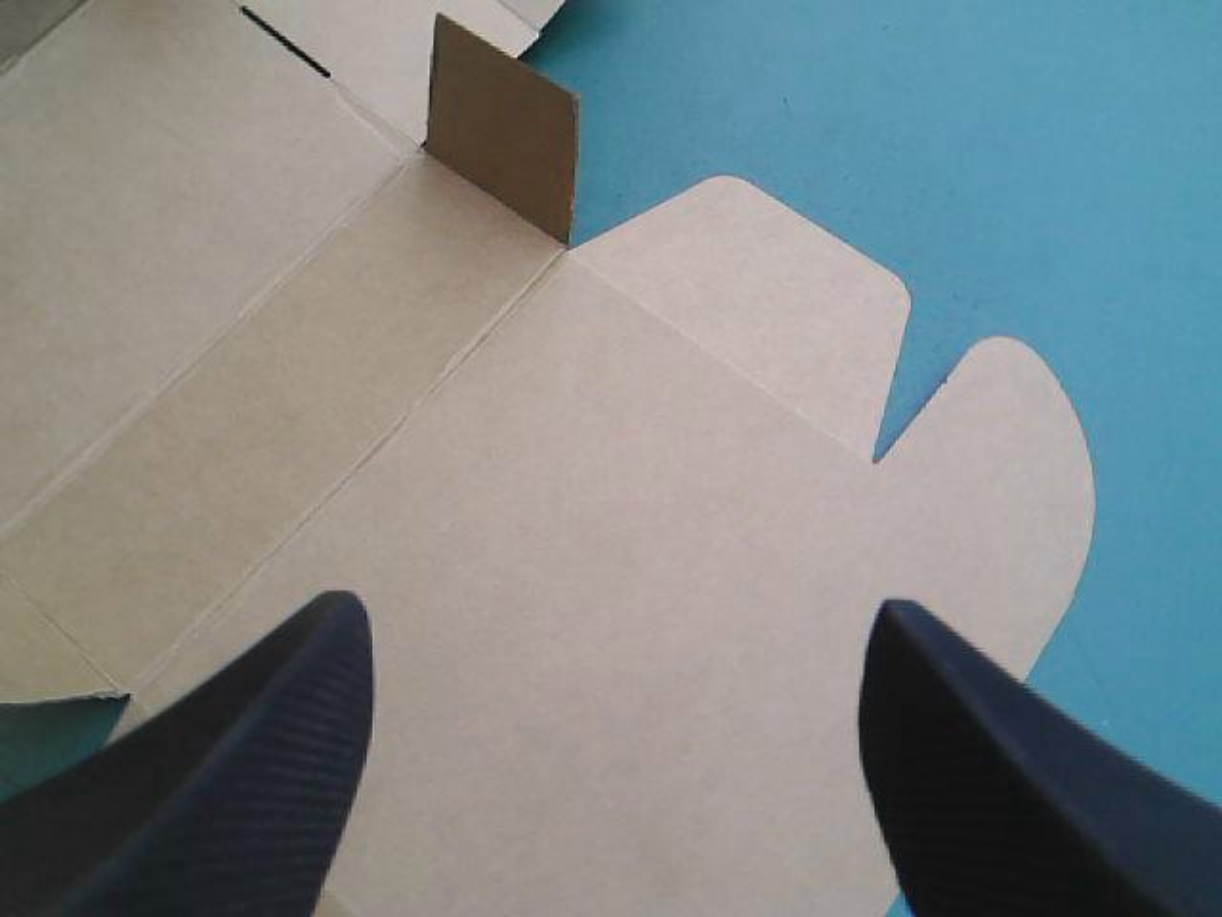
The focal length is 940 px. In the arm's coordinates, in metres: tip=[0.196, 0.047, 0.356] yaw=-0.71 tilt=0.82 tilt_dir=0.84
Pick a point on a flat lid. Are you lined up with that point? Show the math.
Flat lid: pixel (631, 480)
Where the gripper would land if it went straight down: (581, 811)
Offset right in the picture ~ 0.018 m
Offset up in the picture ~ 0.140 m
Picture right, in the arm's axes = (cos(yaw), sin(yaw)) = (cos(-0.71), sin(-0.71)) = (0.758, -0.652)
Picture up, in the arm's axes = (-sin(yaw), cos(yaw)) = (0.652, 0.758)
Move = offset right * picture right + offset up * picture up = 0.018 * (0.758, -0.652) + 0.140 * (0.652, 0.758) = (0.105, 0.094) m
Goal = tip + move = (0.196, 0.047) + (0.105, 0.094) = (0.301, 0.141) m
Distance to move = sqrt(0.105**2 + 0.094**2) = 0.141 m
Lined up (within 0.02 m)? 0.141 >= 0.02, so no
